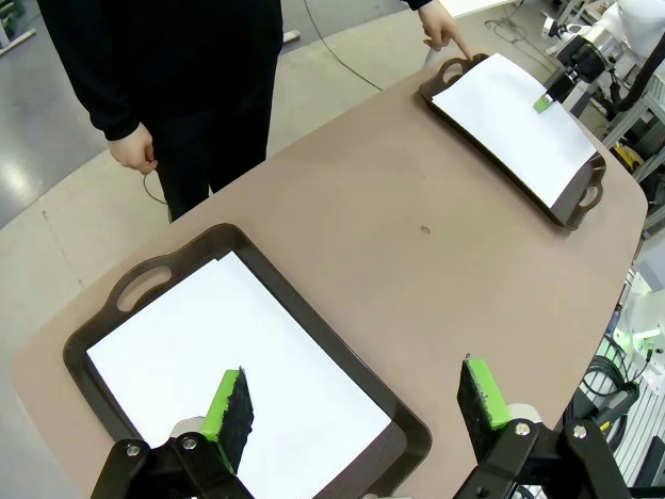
How far is it from pixel (236,318) over to pixel (102,296) (millimeters)? Roughly is fine. Just the number.
Answer:
185
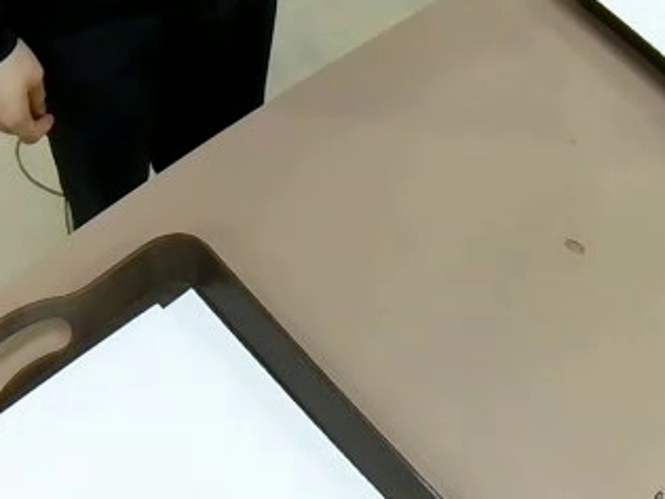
How far is it from pixel (245,127) over to pixel (374,24) (millimeters)? Roughly is fine. Just the number.
Answer:
1364
